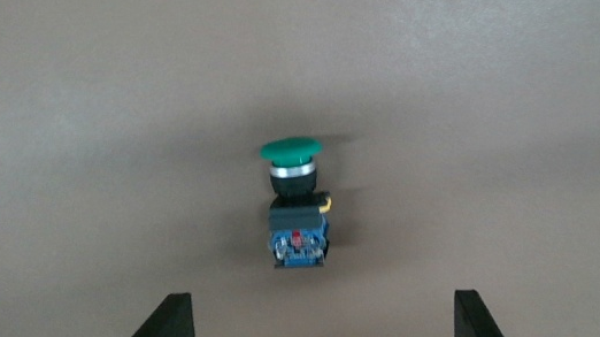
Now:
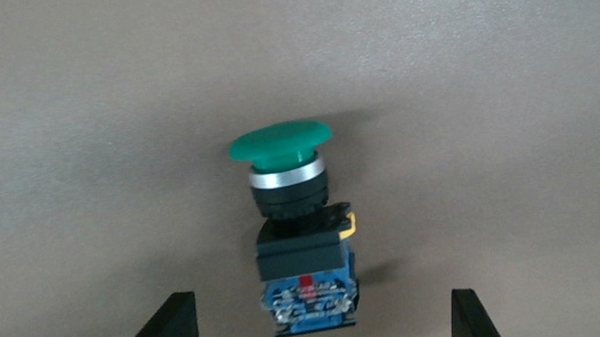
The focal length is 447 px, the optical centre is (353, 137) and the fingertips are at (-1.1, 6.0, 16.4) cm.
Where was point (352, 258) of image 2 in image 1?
[326, 224]
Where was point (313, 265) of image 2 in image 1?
[301, 225]
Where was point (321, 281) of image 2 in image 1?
[305, 235]
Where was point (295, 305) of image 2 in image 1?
[288, 248]
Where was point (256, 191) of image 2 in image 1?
[273, 177]
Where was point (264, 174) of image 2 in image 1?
[279, 167]
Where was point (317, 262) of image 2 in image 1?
[304, 224]
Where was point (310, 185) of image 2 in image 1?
[306, 178]
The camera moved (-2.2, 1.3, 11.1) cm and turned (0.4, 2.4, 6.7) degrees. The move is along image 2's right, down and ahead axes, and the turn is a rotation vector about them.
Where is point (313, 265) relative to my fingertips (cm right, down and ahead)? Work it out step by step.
In image 1: (301, 225)
Lens distortion: small
Without the rotation = (301, 225) rotated by (-0.4, -2.4, -6.7) degrees = (293, 235)
Disparity in y = 235 - 265 = -30 px
Pixels from centre = 235 - 137 = 98 px
Depth = (focal length · move down - pixels from centre · move ahead) / disparity = (447 · 1.3 - 98 · 11.1) / (-30) = (581.1 - 1087.8) / (-30) = -506.7 / (-30) = 16.9 cm
Right of the camera = (x - centre x) · depth / focal length = (313 - 353) · 16.9 / 447 = -1.5 cm
Down from the camera = (y - centre y) · depth / focal length = (265 - 137) · 16.9 / 447 = 4.8 cm
From the fingertips = (right, down, depth) - fingertips = (-1.5, 4.8, 16.9) - (-1.1, 6.0, 16.4) = (-0.4, -1.2, 0.5) cm
Between the fingers? maybe
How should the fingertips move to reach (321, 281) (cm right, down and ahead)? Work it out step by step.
In image 1: (305, 235)
Lens distortion: small
Without the rotation = (305, 235) rotated by (-0.4, -2.4, -6.7) degrees = (298, 245)
Disparity in y = 245 - 281 = -36 px
Pixels from centre = 245 - 137 = 108 px
Depth = (focal length · move down - pixels from centre · move ahead) / disparity = (447 · 1.3 - 108 · 11.1) / (-36) = (581.1 - 1198.8) / (-36) = -617.7 / (-36) = 17.2 cm
Right of the camera = (x - centre x) · depth / focal length = (321 - 353) · 17.2 / 447 = -1.2 cm
Down from the camera = (y - centre y) · depth / focal length = (281 - 137) · 17.2 / 447 = 5.5 cm
From the fingertips = (right, down, depth) - fingertips = (-1.2, 5.5, 17.2) - (-1.1, 6.0, 16.4) = (-0.1, -0.5, 0.8) cm
Between the fingers? maybe
